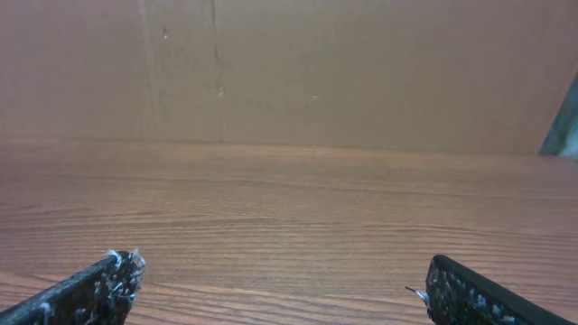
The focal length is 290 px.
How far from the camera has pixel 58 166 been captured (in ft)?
1.770

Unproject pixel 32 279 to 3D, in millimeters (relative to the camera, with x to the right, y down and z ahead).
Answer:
(-272, 126, 310)

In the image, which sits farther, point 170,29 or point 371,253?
point 170,29

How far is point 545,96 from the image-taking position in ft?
1.800

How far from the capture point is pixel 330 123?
605 millimetres

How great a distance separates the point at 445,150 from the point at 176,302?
22.47 inches

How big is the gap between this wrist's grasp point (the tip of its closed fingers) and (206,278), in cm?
25.1

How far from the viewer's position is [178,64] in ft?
1.898

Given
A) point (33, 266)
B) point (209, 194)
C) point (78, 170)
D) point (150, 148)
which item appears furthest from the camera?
point (150, 148)

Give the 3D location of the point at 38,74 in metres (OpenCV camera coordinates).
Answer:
(-0.521, -0.182, 0.609)

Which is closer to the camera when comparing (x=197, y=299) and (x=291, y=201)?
(x=197, y=299)

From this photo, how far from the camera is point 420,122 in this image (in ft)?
1.932

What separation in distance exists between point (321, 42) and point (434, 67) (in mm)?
215

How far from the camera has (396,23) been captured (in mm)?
517

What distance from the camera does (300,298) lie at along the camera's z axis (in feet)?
0.957

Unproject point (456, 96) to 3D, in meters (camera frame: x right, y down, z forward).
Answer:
(0.328, -0.126, 0.562)

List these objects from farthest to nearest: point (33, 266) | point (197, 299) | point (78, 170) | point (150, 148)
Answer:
point (150, 148), point (78, 170), point (33, 266), point (197, 299)

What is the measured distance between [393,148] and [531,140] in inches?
10.72

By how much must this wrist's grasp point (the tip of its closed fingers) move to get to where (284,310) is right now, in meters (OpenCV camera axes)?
(-0.002, 0.108, 0.185)

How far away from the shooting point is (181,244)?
36.0 centimetres

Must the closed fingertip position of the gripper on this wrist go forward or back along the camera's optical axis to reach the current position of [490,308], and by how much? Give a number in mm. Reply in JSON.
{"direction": "back", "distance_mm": 29}

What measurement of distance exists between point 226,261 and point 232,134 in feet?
1.140

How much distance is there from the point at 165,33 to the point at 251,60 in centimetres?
17.1

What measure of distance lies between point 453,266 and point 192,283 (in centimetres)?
28.6

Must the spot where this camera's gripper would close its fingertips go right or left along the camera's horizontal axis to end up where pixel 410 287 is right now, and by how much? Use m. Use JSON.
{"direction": "right", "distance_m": 0.129}

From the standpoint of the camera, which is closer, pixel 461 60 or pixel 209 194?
pixel 209 194

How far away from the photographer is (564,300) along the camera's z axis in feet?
0.957
